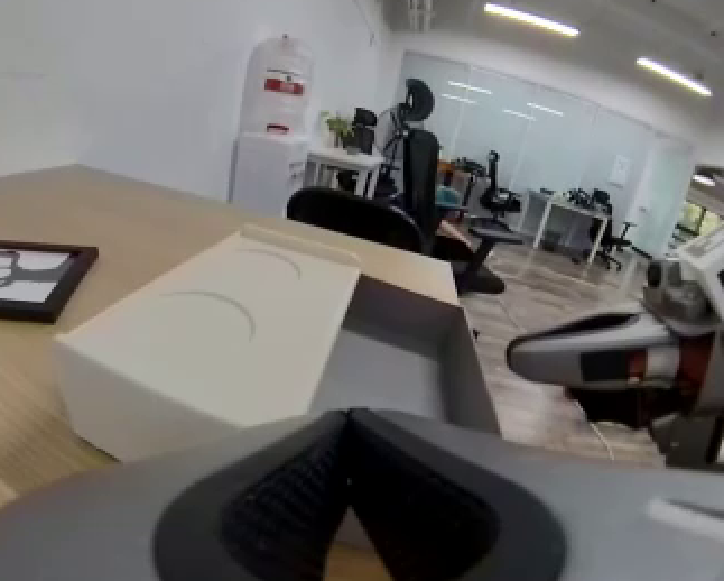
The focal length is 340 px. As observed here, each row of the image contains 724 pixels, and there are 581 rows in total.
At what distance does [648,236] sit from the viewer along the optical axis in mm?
4564

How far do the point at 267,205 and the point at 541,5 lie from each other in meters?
4.949

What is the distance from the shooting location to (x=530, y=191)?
4.447 metres

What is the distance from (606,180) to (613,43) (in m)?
2.068

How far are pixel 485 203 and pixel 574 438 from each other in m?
3.845

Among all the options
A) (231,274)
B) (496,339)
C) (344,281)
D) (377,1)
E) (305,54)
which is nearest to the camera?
(231,274)

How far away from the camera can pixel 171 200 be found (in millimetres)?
619

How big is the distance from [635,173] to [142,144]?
6116 millimetres

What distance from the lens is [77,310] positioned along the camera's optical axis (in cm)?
27.1

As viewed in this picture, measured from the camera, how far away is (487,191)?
451.1 centimetres

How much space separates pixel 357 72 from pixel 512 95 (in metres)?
2.461

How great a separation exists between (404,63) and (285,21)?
11.012 ft

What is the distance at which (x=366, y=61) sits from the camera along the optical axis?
10.954 ft

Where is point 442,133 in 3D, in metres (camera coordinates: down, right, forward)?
(-2.237, 1.194, 4.489)

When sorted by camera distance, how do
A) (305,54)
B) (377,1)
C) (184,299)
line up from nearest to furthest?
(184,299)
(305,54)
(377,1)

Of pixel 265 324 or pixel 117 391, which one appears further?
pixel 265 324

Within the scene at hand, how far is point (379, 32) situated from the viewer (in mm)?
3488

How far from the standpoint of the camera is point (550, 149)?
14.276 feet

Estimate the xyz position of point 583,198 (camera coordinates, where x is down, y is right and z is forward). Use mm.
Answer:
(-1247, 3213, 4308)

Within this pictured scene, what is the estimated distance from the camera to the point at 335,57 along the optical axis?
2.401 m

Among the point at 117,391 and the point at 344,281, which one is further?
the point at 344,281

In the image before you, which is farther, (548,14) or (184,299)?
(548,14)

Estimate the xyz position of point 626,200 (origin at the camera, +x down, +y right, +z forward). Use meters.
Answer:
(-1.283, 4.139, 4.444)
